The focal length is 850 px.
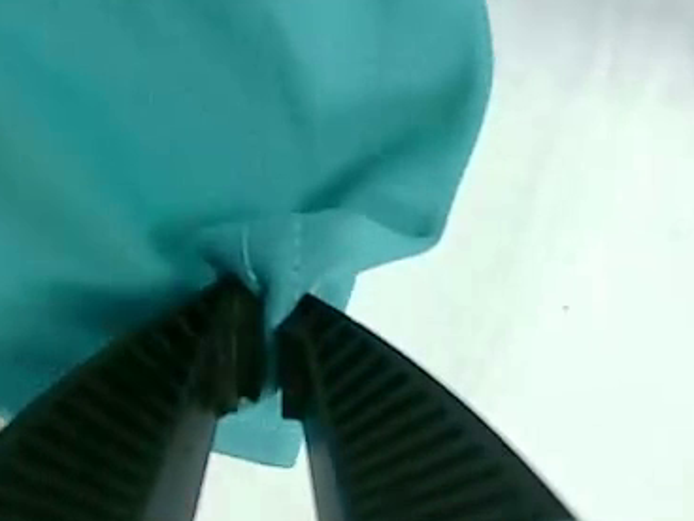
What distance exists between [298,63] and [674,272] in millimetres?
100

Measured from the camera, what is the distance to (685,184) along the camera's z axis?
192 mm

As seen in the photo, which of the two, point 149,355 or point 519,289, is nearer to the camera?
point 149,355

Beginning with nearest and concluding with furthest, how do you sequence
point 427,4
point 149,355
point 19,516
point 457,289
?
point 19,516 < point 149,355 < point 427,4 < point 457,289

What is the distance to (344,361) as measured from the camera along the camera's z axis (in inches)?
4.56

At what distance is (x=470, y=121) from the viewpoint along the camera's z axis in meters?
0.17

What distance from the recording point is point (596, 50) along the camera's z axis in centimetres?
18.0

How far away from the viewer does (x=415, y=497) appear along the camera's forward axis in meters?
0.09

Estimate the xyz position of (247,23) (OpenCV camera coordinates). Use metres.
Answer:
(-0.020, -0.047, 0.165)

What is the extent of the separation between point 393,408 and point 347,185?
0.252ft

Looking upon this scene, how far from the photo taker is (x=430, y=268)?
196 mm

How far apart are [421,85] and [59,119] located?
0.244ft

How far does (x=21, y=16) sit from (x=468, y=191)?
0.10 metres

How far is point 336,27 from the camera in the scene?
16.7 centimetres

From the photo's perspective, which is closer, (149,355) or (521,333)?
(149,355)

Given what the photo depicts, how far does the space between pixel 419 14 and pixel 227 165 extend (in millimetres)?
50

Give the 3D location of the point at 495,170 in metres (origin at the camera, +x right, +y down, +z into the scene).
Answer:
(0.033, -0.020, 0.188)

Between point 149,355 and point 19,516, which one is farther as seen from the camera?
point 149,355

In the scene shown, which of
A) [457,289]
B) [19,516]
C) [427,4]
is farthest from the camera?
[457,289]

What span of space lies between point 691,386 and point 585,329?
0.101 ft

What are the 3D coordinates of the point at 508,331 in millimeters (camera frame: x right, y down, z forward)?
(38, 16, 203)

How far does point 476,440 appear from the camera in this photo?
9.9 centimetres

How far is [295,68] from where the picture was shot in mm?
168
